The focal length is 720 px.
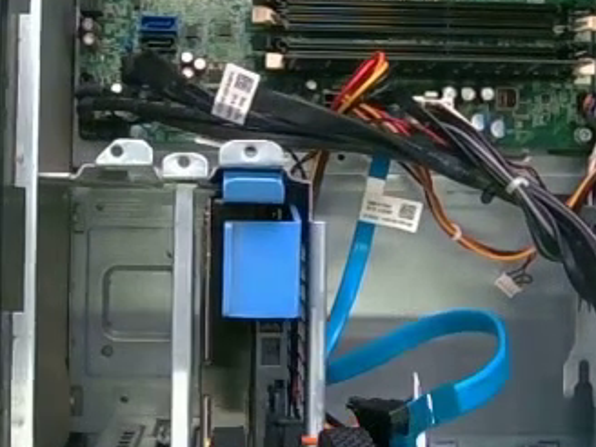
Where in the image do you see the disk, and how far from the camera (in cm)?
[264, 268], 19.8 cm

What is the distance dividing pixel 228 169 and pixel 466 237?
0.178 metres

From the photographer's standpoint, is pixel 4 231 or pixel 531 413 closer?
pixel 4 231

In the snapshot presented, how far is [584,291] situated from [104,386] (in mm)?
217

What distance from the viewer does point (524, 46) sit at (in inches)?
13.32

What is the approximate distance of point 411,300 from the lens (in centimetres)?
36.3

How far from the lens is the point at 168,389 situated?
0.348 metres

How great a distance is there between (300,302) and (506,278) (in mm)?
187

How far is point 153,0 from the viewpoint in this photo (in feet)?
1.079

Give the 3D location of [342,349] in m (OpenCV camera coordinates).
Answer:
(0.021, 0.061, 0.360)

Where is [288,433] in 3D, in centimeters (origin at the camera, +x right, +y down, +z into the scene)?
(-0.3, 5.8, 20.4)

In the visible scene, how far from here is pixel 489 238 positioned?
1.183 feet

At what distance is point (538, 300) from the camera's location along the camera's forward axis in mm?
368

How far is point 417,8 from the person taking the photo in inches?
13.20

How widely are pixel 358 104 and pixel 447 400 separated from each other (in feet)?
0.401

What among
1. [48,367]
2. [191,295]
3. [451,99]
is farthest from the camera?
[451,99]

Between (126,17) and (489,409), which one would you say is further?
(489,409)

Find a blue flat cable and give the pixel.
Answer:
[493,375]

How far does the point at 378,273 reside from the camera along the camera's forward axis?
14.19 inches
